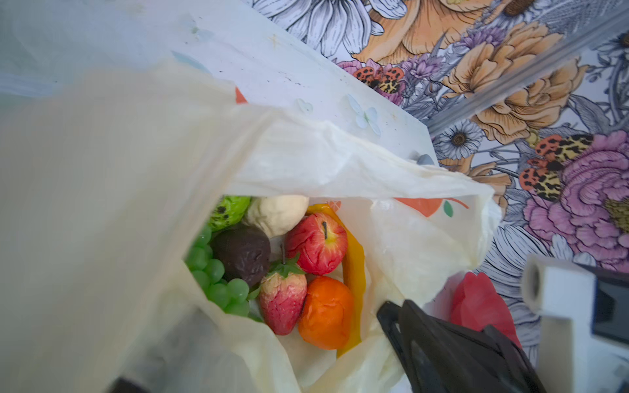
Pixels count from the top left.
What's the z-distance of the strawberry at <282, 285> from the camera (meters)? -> That's 0.221 meters.
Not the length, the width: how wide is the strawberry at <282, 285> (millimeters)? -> Around 48 millimeters across.
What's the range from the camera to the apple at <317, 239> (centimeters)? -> Close to 24.6 centimeters.
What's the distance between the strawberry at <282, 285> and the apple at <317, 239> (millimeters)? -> Roughly 58 millimeters.
